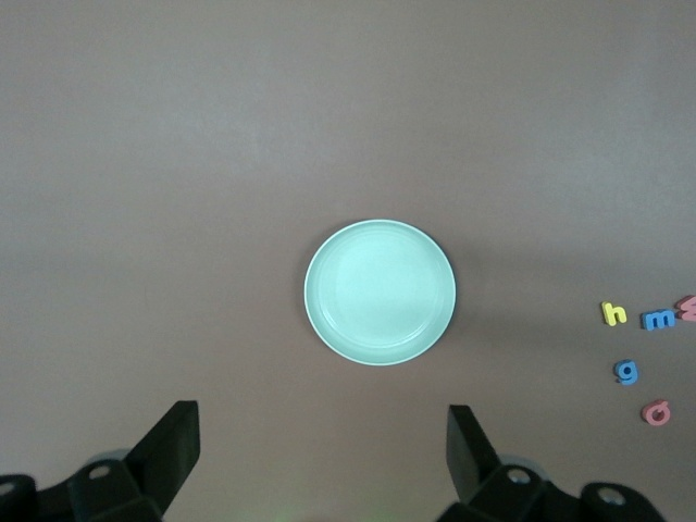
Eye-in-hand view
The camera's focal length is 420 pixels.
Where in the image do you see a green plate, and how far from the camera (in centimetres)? (x=380, y=291), 57.7 centimetres
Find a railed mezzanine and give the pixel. not visible
